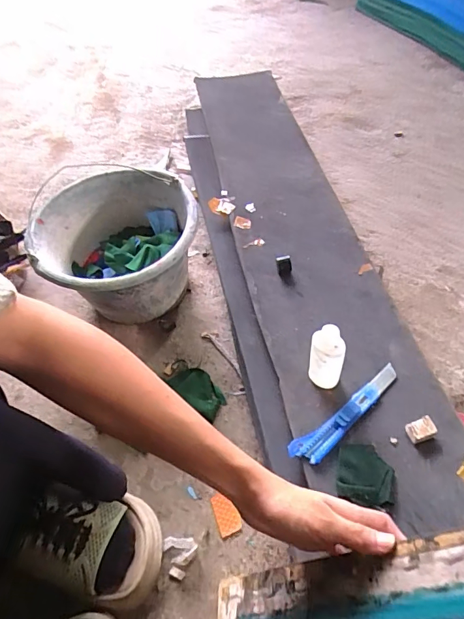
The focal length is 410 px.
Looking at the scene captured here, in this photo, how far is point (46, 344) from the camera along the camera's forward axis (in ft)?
1.00

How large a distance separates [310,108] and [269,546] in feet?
3.26

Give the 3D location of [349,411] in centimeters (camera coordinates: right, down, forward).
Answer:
(13.7, 11.9, 47.8)

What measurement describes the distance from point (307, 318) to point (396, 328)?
0.12 metres

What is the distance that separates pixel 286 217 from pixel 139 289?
0.974 feet

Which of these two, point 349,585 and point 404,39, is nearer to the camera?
point 349,585

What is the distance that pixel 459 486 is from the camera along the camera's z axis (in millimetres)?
425

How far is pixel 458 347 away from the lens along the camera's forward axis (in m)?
0.59

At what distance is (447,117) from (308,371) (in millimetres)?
845

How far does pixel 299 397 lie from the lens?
19.96 inches

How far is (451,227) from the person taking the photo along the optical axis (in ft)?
2.39

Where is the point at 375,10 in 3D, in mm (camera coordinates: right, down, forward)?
(501, -1045, 1376)

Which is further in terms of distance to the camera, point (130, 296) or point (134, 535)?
point (130, 296)

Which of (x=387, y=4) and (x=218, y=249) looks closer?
(x=218, y=249)

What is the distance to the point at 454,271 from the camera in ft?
2.21

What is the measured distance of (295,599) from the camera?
1.154 feet

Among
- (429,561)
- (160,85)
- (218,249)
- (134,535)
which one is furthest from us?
(160,85)

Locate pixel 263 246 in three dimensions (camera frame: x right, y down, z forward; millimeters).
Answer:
(53, -106, 685)

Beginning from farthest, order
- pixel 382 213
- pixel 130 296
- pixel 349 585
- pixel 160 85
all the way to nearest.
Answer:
pixel 160 85, pixel 382 213, pixel 130 296, pixel 349 585

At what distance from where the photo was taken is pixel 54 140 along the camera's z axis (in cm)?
107.5

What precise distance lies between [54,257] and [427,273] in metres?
0.60

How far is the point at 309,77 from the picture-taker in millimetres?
1149

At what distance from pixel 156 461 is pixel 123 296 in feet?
0.74
